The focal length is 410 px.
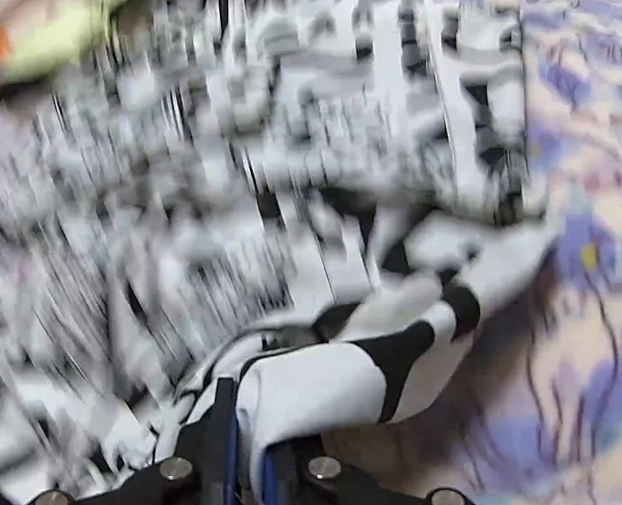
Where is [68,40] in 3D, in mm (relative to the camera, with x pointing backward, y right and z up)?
(-483, -361, 347)

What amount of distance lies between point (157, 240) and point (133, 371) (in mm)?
101

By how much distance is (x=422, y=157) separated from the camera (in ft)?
0.86

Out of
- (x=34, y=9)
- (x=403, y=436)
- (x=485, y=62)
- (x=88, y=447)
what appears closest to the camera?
(x=403, y=436)

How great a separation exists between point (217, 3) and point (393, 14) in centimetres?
26.7

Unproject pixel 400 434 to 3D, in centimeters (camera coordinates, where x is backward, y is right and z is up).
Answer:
(-18.9, 4.9, -9.2)

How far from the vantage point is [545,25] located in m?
0.30

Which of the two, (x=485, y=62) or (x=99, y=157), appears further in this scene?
(x=99, y=157)

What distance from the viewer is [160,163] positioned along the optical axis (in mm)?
348

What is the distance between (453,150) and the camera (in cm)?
25.4

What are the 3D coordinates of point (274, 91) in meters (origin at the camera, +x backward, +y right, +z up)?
(-0.357, -0.030, 0.152)

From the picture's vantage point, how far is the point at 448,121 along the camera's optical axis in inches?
10.39

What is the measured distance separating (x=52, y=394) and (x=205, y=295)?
0.522 ft

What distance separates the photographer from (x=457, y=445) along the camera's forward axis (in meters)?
0.18

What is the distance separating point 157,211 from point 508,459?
0.31 metres

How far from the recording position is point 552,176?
23.1 cm

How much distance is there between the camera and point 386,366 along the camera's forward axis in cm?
10.3

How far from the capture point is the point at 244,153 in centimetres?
32.2

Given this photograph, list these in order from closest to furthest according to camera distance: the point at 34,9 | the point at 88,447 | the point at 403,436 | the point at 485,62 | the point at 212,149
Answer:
the point at 403,436
the point at 88,447
the point at 485,62
the point at 212,149
the point at 34,9

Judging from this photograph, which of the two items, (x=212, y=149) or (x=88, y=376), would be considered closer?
(x=88, y=376)

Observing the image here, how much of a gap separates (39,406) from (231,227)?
8.43 inches

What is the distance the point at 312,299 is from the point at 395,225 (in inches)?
2.75

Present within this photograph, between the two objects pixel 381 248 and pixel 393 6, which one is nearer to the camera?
pixel 381 248
